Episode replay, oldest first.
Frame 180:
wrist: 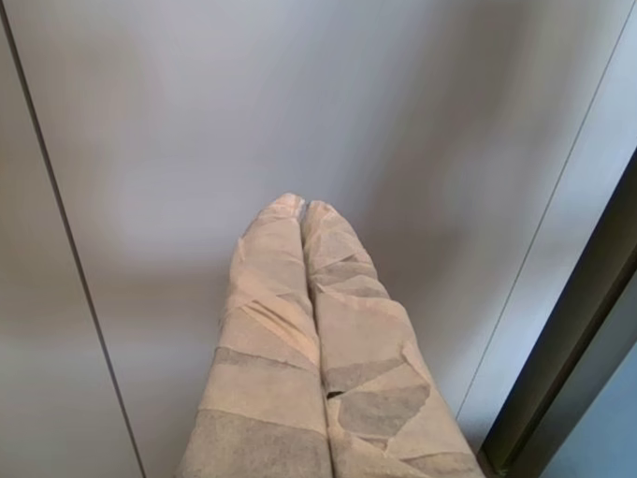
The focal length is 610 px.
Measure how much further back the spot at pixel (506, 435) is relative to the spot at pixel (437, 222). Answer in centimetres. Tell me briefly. The gap is 35.9 cm.
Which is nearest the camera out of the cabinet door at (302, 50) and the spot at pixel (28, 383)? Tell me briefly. The cabinet door at (302, 50), I think.
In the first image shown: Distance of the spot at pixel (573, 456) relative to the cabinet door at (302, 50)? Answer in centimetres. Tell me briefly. 72.4 cm
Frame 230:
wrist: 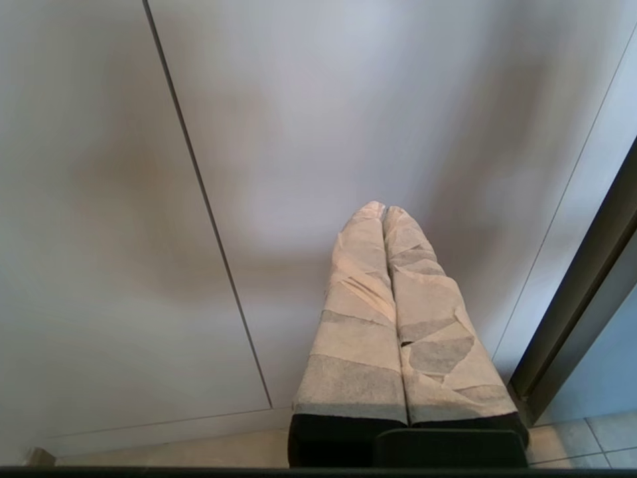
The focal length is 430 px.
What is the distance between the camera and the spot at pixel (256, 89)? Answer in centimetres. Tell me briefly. It's about 41.7 cm away.
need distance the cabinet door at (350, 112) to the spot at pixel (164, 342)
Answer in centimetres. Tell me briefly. Roughly 46.1 cm.
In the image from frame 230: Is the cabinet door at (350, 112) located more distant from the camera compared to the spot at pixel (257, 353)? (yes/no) no
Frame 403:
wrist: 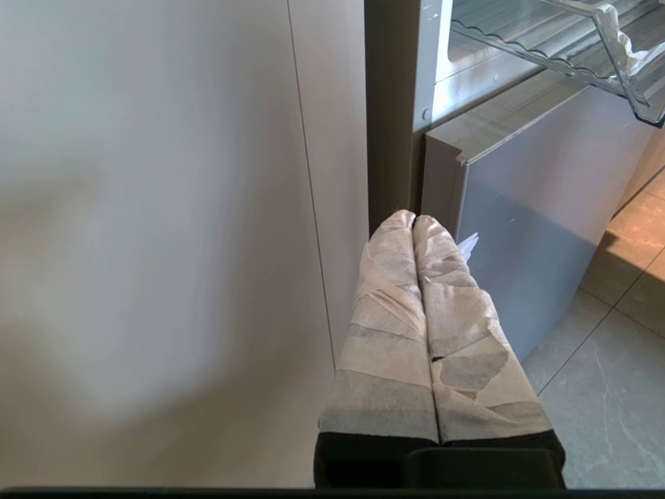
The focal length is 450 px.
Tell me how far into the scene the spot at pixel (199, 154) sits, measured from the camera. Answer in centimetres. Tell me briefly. That's 29.9 cm.
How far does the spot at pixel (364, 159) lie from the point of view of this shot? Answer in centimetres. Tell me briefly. 41.1 cm, roughly.
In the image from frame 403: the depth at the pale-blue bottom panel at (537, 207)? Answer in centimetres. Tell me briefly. The pale-blue bottom panel at (537, 207) sits about 54.9 cm away.
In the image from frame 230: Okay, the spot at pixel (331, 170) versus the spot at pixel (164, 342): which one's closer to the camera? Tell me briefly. The spot at pixel (331, 170) is closest.
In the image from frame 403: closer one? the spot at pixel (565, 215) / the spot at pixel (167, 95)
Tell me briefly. The spot at pixel (167, 95) sits closer.
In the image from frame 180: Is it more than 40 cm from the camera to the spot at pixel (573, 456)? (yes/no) yes
